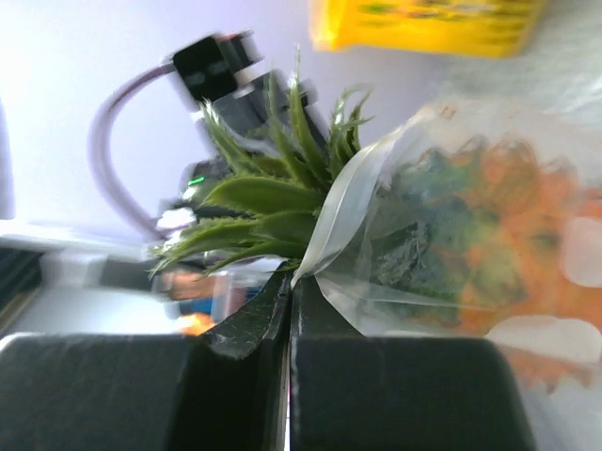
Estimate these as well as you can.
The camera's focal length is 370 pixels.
distance camera the point at (46, 170)
A rough figure will do. Tell me briefly. -> It's roughly 78 centimeters from the lens.
Checking: how far is the point at (123, 163) from my camera right now? A rough figure will do. Tell me briefly. -> Somewhere near 77 centimeters.
What is the distance between the camera and the point at (63, 186)? A rough figure will do. Tell me briefly. -> Somewhere near 80 centimeters.
